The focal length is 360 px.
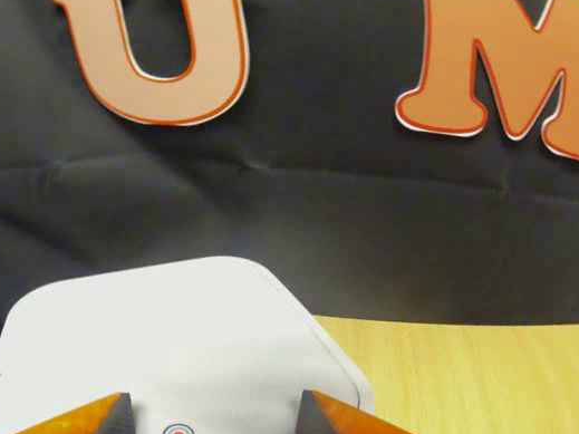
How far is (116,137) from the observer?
491 mm

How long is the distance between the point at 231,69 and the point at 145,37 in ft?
0.48

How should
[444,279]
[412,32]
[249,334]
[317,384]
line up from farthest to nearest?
[444,279] → [412,32] → [249,334] → [317,384]

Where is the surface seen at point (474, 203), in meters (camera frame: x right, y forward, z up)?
(0.271, 0.470, 0.025)

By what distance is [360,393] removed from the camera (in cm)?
18.1

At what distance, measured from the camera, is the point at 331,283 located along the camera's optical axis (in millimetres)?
567

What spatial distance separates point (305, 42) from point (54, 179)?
484 millimetres

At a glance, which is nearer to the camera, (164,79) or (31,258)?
(164,79)

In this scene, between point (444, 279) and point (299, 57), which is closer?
point (299, 57)

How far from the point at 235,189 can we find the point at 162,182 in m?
0.12

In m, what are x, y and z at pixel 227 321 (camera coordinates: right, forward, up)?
(-0.041, 0.230, -0.081)

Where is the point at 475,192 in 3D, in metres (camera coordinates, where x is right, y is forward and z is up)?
(0.268, 0.461, 0.042)

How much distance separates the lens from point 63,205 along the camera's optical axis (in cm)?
55.1

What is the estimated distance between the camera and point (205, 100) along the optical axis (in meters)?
0.45

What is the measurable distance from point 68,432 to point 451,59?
51.3 centimetres

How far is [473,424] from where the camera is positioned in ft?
1.34

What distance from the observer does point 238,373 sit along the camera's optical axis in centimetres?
18.7

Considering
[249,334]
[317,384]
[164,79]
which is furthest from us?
[164,79]

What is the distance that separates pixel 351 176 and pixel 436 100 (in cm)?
16.4

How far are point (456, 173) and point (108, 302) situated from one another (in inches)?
17.67

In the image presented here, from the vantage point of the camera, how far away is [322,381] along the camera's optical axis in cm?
18.8

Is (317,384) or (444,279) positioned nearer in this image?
(317,384)

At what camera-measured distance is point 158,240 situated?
566mm
